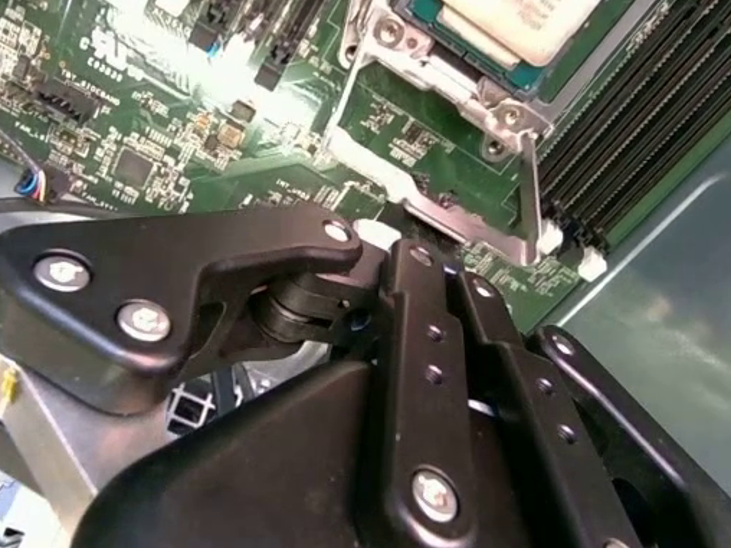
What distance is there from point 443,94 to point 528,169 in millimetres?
40

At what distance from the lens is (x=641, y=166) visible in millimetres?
191

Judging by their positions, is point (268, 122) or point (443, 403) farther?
point (268, 122)

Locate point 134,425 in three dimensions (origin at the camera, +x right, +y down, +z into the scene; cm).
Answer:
(-2.8, 1.8, 7.0)

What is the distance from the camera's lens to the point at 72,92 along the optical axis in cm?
18.3

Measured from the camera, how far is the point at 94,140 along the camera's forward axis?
0.19m

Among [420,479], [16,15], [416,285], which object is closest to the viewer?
[420,479]

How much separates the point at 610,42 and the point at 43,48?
175 mm

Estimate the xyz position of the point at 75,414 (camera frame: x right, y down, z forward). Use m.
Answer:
(-0.034, 0.017, 0.068)

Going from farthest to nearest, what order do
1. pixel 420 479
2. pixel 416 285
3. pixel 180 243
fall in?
pixel 416 285, pixel 180 243, pixel 420 479

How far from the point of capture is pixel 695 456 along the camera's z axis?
0.15 meters

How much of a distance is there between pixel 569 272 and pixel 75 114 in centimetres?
18.2

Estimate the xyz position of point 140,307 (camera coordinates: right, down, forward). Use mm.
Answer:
(-28, 4, 72)

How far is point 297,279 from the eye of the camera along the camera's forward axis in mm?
109

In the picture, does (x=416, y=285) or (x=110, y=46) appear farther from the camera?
(x=110, y=46)

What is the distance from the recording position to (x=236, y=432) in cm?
6.7

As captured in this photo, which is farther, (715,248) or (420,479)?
(715,248)

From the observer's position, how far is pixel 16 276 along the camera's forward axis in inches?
2.62

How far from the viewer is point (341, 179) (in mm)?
198

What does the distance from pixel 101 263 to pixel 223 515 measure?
3.8 cm

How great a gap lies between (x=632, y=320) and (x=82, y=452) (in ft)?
0.58

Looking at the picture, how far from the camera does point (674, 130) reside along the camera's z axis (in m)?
0.18

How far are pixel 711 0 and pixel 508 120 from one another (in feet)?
0.22
